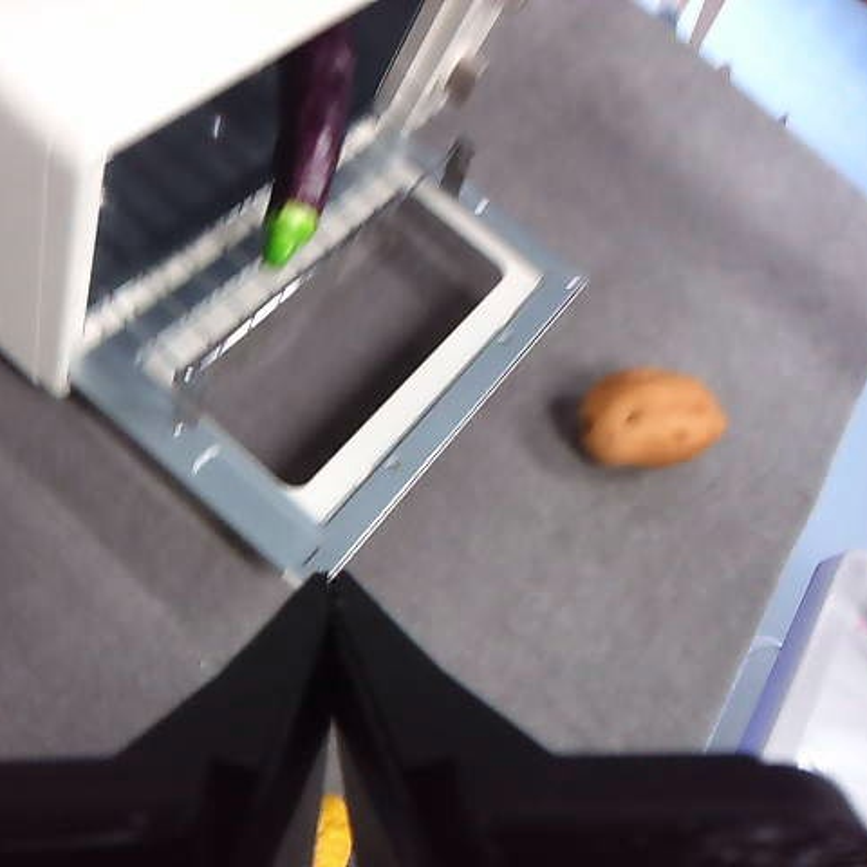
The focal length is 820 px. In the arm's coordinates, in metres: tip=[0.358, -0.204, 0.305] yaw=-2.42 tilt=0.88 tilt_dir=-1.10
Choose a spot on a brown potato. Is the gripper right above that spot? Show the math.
Brown potato: at (647, 416)
Where the gripper would land: (151, 789)
Offset right in the picture ≈ 0.269 m
Offset up in the picture ≈ 0.208 m
Picture right, in the arm's axes = (cos(yaw), sin(yaw)) = (cos(-2.42), sin(-2.42)) = (-0.751, -0.661)
Picture up, in the arm's axes = (-sin(yaw), cos(yaw)) = (0.661, -0.751)
Move = offset right * picture right + offset up * picture up = 0.269 * (-0.751, -0.661) + 0.208 * (0.661, -0.751) = (-0.065, -0.334) m
Goal = tip + move = (0.358, -0.204) + (-0.065, -0.334) = (0.293, -0.538) m
Distance to move = sqrt((-0.065)^2 + (-0.334)^2) = 0.340 m
Lined up (within 0.02 m)? 0.340 >= 0.02, so no
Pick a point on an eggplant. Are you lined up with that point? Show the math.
Eggplant: at (318, 71)
Where the gripper would land: (151, 789)
Offset right in the picture ≈ 0.039 m
Offset up in the picture ≈ 0.326 m
Picture right, in the arm's axes = (cos(yaw), sin(yaw)) = (cos(-2.42), sin(-2.42)) = (-0.751, -0.661)
Picture up, in the arm's axes = (-sin(yaw), cos(yaw)) = (0.661, -0.751)
Move = offset right * picture right + offset up * picture up = 0.039 * (-0.751, -0.661) + 0.326 * (0.661, -0.751) = (0.186, -0.271) m
Goal = tip + move = (0.358, -0.204) + (0.186, -0.271) = (0.544, -0.475) m
Distance to move = sqrt(0.186^2 + (-0.271)^2) = 0.329 m
Lined up (within 0.02 m)? 0.329 >= 0.02, so no
